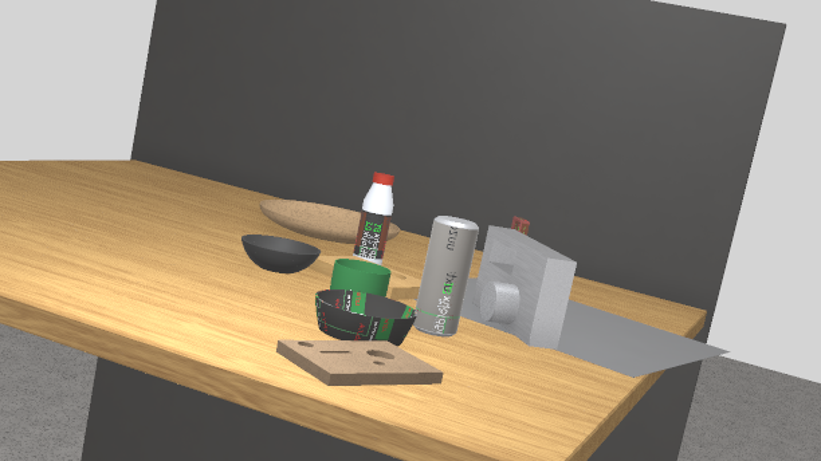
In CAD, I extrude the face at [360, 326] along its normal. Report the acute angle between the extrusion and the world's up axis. ~74 deg.
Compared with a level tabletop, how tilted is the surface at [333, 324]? ~72 deg.
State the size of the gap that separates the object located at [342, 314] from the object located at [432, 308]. ~3.5 cm.
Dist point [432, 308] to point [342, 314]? ~14.7 cm.
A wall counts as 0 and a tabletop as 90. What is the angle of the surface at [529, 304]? ~0 deg.
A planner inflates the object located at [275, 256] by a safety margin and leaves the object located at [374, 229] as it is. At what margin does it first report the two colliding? ~11.6 cm.
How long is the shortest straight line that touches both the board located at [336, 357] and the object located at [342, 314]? ~1.1 cm.
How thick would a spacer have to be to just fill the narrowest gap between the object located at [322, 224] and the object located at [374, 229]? ~8.4 cm.
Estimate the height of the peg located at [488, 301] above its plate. ~3.1 cm.
